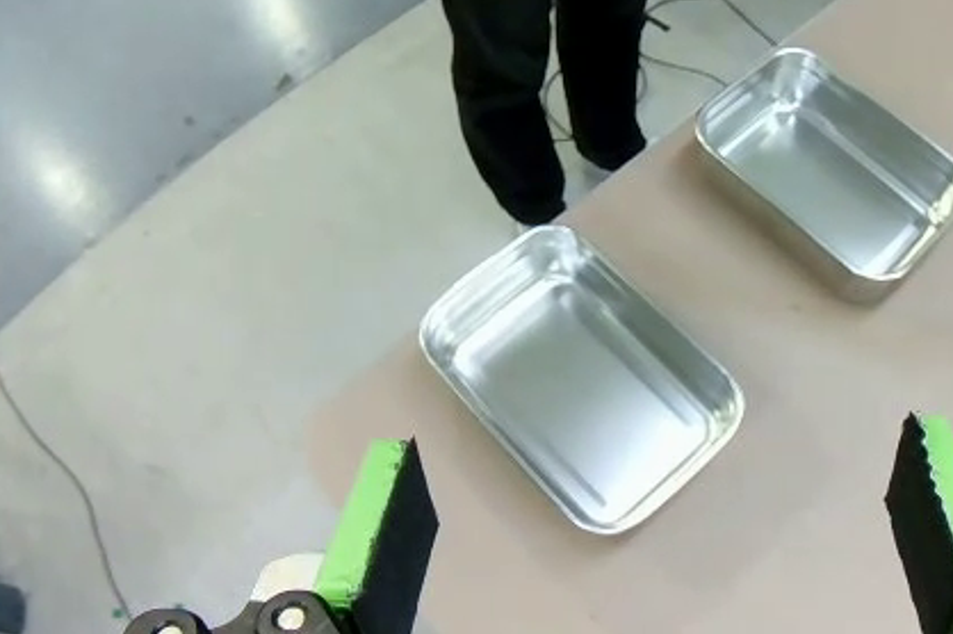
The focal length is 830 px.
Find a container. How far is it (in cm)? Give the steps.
Location: (603, 400)
Opposite edges: (504, 446), (652, 306)
Size in the image = sqrt((652 - 504)**2 + (446 - 306)**2) = 204 px
True size ~ 12.9 cm
Depth = focal length * true size / size in the image = 830 * 12.9 / 204 = 52.5 cm
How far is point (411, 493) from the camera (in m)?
0.129
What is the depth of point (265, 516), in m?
1.347
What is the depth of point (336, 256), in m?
1.609
